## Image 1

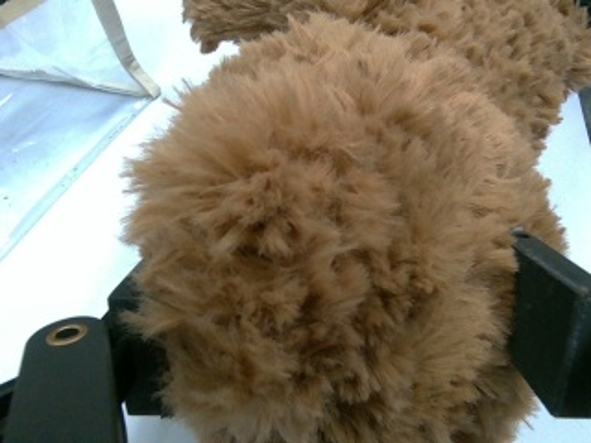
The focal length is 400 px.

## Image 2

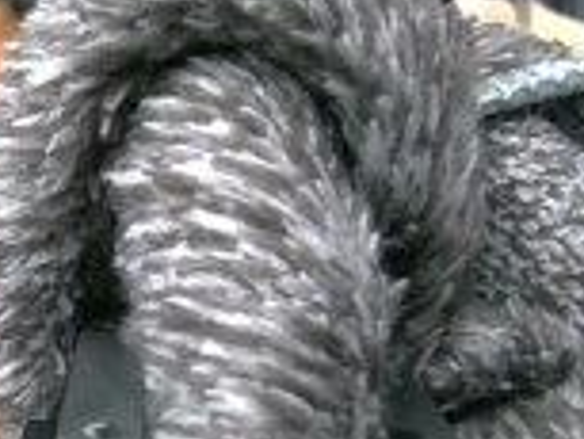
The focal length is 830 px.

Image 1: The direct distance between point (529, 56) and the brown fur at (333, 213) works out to 99 millimeters.
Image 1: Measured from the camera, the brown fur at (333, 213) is 61 millimeters away.
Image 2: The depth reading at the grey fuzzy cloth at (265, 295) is 79 millimeters.
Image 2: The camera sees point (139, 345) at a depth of 83 millimeters.
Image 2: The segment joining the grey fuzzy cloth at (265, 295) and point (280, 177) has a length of 12 millimeters.
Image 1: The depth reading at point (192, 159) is 61 millimeters.
